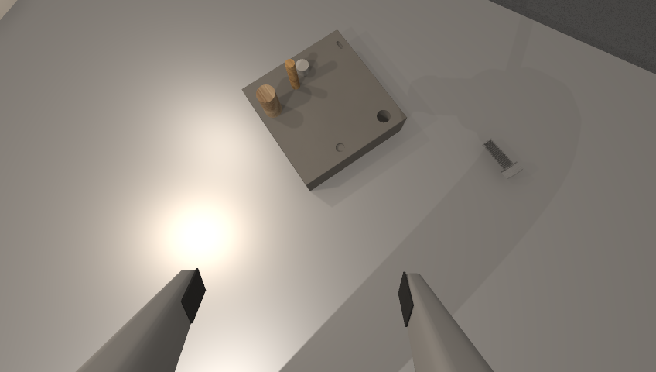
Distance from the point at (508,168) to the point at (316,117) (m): 0.28
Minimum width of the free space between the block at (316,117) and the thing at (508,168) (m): 0.12
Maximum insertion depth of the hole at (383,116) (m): 0.04
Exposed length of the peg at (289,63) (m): 0.05
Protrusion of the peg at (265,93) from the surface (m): 0.05
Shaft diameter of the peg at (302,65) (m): 0.02
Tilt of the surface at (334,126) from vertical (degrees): 90
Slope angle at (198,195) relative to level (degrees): 0
